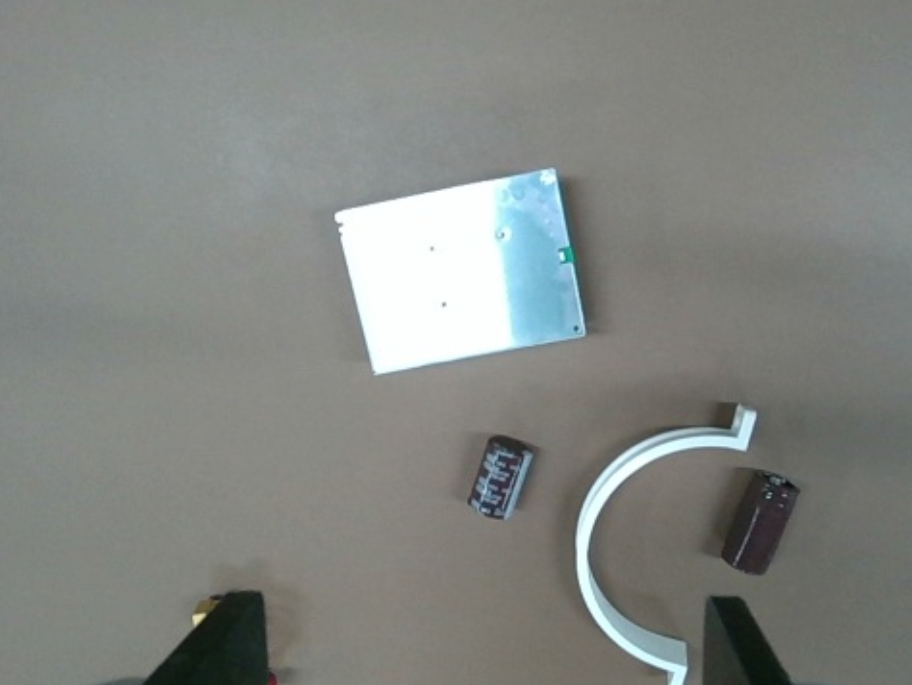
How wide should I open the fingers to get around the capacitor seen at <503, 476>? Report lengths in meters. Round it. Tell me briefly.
The width across the capacitor seen at <503, 476> works out to 0.03 meters.
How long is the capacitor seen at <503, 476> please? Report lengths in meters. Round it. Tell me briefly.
At full length, the capacitor seen at <503, 476> measures close to 0.05 meters.
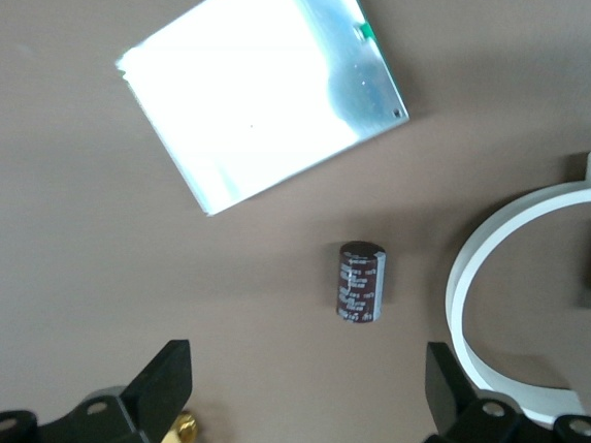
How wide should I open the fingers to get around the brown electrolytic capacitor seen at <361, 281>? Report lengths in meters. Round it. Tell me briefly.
The width across the brown electrolytic capacitor seen at <361, 281> works out to 0.03 meters.
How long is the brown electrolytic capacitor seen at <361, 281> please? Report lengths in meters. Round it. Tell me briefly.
At full length, the brown electrolytic capacitor seen at <361, 281> measures close to 0.05 meters.
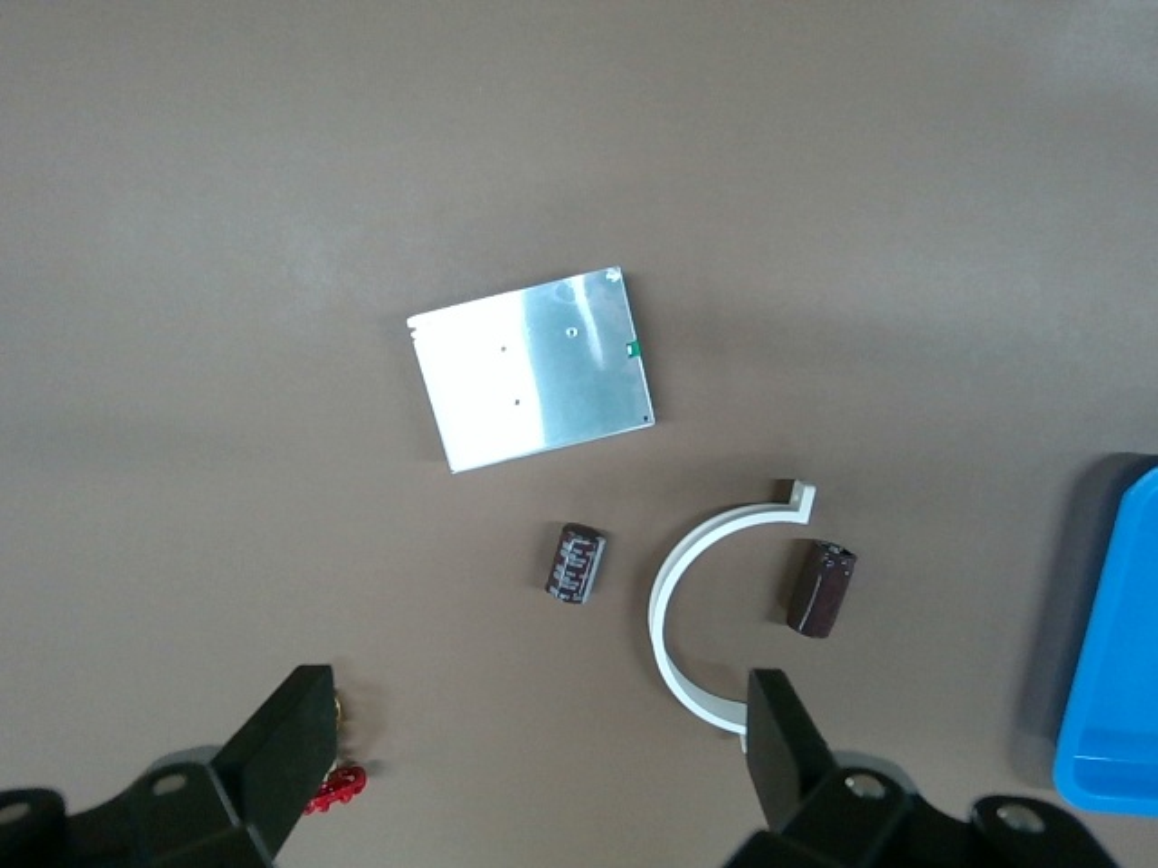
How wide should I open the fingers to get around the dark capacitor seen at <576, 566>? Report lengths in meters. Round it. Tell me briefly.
The width across the dark capacitor seen at <576, 566> works out to 0.03 meters.
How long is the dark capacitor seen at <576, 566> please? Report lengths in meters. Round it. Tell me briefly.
At full length, the dark capacitor seen at <576, 566> measures close to 0.05 meters.
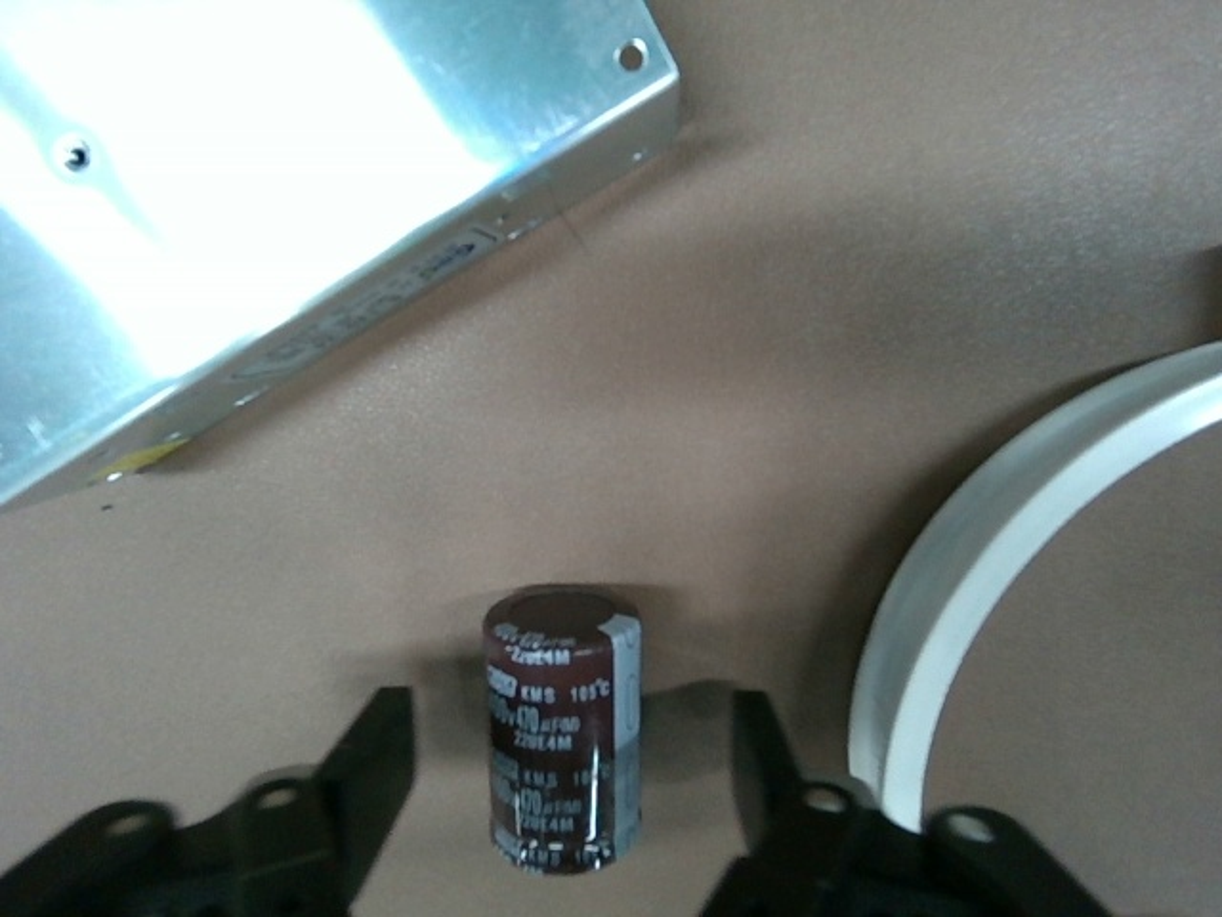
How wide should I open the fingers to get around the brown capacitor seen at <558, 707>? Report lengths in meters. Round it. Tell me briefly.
The width across the brown capacitor seen at <558, 707> works out to 0.03 meters.
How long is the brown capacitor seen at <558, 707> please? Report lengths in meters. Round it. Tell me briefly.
At full length, the brown capacitor seen at <558, 707> measures close to 0.05 meters.
